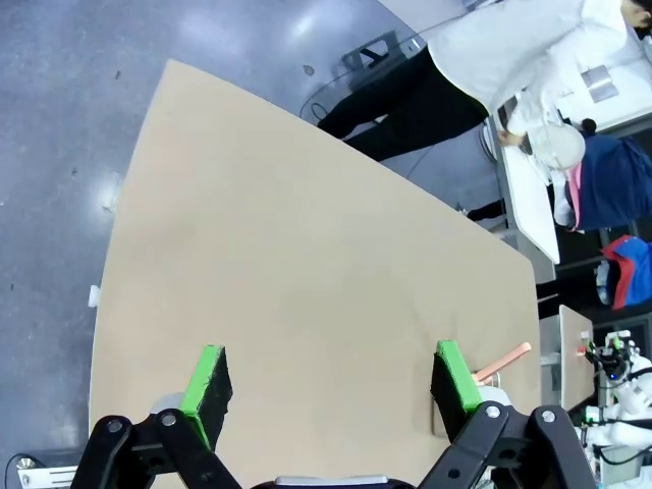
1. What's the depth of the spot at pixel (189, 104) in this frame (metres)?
~0.403 metres
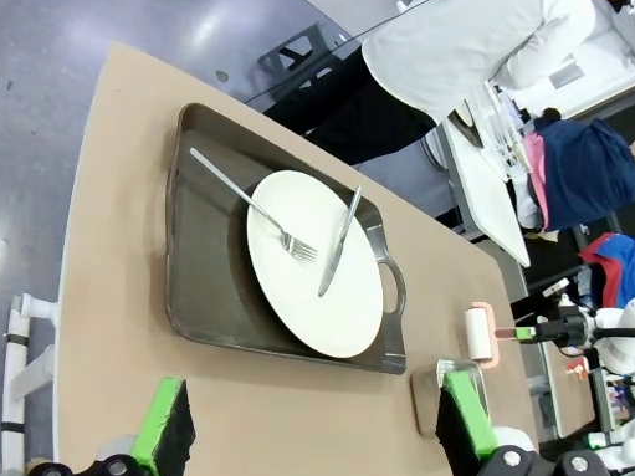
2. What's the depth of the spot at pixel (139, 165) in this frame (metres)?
~0.444 metres
